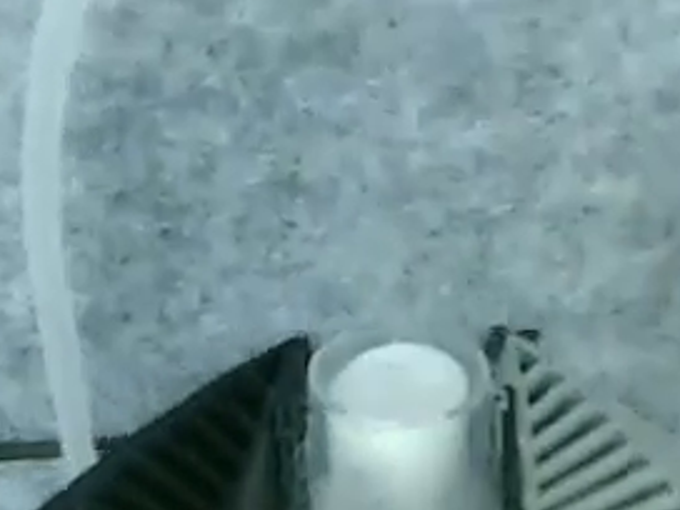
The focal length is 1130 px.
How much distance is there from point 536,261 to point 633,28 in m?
0.02

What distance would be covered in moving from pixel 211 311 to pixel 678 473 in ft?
0.15

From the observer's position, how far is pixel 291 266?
108mm

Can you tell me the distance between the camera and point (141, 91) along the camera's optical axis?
0.10 meters

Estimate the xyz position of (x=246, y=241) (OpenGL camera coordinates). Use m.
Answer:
(-0.009, 0.001, -0.106)

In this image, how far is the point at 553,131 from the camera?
0.10 m

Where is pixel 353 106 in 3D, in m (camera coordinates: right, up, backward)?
(0.001, 0.013, -0.098)

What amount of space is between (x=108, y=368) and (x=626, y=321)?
5.2 cm

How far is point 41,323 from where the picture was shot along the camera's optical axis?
0.11m

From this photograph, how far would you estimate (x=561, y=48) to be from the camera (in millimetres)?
95

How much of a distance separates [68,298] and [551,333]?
1.86 inches

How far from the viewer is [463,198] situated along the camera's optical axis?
10.3 centimetres

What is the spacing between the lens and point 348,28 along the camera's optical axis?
3.71 inches

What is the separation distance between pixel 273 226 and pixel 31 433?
0.04 metres

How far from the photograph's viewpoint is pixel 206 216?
105mm

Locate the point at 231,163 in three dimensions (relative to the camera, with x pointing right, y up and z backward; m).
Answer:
(-0.010, 0.008, -0.102)

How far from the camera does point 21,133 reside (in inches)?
3.95
